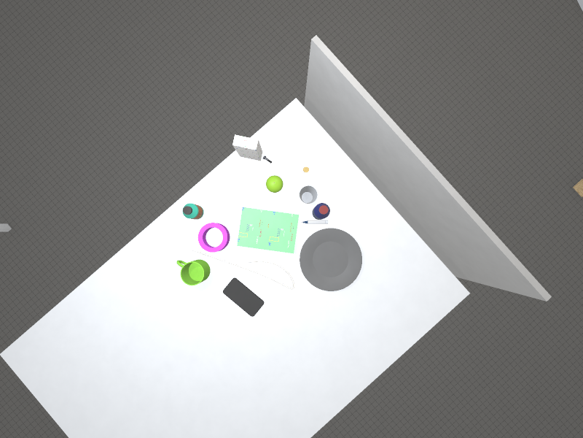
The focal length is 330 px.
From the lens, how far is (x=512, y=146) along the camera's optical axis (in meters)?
2.139

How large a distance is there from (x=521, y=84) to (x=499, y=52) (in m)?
0.254

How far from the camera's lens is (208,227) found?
123.5 centimetres

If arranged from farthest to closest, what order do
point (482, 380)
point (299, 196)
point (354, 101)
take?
point (482, 380)
point (299, 196)
point (354, 101)

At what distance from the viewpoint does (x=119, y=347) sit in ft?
4.145

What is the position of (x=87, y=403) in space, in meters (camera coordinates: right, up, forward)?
(-0.775, -0.698, 1.255)

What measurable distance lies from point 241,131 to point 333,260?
1225 mm

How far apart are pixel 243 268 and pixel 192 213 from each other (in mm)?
284

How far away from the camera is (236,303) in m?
1.263

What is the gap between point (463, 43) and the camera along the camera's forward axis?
7.105 ft

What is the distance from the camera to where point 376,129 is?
3.523 ft

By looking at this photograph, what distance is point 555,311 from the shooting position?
2097mm

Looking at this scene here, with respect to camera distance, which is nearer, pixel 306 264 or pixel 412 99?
pixel 306 264

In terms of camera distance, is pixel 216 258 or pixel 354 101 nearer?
pixel 354 101

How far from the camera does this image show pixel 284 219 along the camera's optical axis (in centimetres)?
126.4

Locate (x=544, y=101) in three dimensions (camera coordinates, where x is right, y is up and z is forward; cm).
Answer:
(164.7, 76.5, 215.2)

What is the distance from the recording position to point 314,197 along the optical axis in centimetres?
124.5

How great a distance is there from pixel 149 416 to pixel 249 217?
0.842m

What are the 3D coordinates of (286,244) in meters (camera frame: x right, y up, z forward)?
(-0.018, -0.096, 1.260)

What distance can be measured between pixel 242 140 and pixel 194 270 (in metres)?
0.528

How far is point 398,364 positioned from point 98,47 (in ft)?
9.197

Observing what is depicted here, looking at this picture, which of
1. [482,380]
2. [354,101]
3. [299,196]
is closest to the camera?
[354,101]
